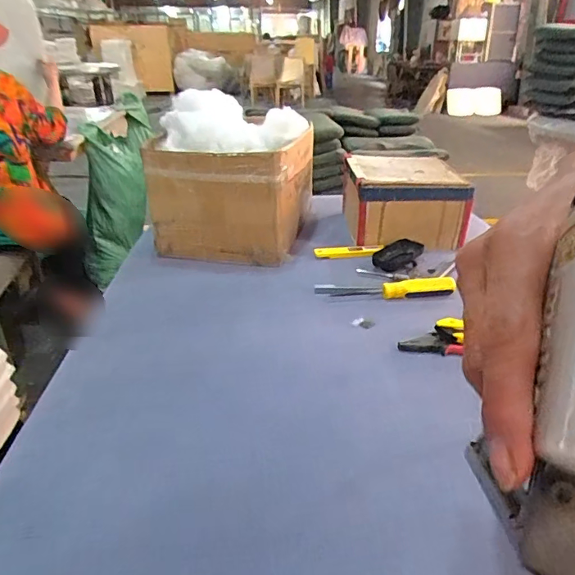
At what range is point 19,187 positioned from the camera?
1626 mm

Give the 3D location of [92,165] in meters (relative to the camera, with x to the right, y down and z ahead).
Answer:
(-0.860, -0.538, 2.179)

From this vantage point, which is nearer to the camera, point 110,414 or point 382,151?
point 110,414

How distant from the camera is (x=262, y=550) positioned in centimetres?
37.9

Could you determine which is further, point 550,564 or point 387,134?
point 387,134

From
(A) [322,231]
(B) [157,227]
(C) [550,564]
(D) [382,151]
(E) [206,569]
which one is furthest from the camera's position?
(D) [382,151]

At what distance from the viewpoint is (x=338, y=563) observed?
0.367 meters

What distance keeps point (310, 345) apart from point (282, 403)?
0.113 meters

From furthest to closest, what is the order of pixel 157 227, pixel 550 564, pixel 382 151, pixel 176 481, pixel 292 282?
pixel 382 151, pixel 157 227, pixel 292 282, pixel 176 481, pixel 550 564

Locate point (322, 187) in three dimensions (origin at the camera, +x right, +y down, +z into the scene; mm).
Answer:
(161, -461, 2218)

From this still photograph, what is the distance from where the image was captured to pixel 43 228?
1782mm

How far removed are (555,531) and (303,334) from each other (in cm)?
51.4

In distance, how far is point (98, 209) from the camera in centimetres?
228.9

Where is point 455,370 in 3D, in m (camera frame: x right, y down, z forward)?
(0.206, 0.102, 0.580)

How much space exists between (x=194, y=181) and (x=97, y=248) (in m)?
1.709

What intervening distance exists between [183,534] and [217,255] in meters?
0.546

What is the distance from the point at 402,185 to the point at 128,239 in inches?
71.46

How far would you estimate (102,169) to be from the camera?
2.220 m

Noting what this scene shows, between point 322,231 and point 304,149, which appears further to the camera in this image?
point 322,231

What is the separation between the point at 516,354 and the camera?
0.150m

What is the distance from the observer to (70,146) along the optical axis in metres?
2.046

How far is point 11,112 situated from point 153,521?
165.5 cm

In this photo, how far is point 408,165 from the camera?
0.977 m
